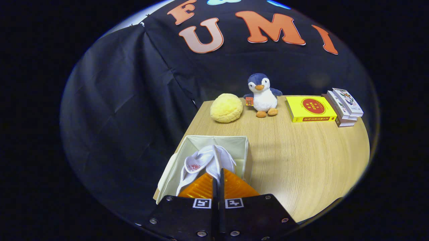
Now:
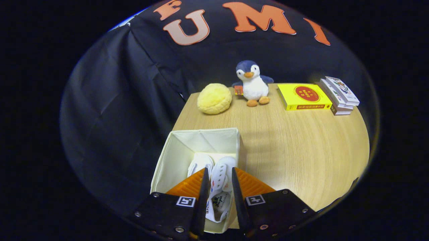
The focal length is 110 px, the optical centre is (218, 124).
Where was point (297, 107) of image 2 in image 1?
[303, 120]
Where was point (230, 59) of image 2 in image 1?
[242, 69]
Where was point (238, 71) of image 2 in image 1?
[249, 83]
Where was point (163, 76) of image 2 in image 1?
[178, 82]
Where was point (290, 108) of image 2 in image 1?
[296, 120]
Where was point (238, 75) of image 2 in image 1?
[249, 87]
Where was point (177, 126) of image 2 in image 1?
[189, 131]
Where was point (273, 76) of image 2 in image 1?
[282, 88]
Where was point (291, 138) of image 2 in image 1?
[295, 148]
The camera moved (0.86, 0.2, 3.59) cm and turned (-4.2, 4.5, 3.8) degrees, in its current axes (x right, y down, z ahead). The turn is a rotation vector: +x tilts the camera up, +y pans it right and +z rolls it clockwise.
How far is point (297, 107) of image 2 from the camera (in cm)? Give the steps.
Same point in image 1: (303, 120)
Lens distortion: too large to triangulate
Depth ~ 38.3 cm
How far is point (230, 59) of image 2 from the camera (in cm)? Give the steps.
Same point in image 1: (242, 69)
Lens distortion: too large to triangulate
Depth ~ 57.8 cm
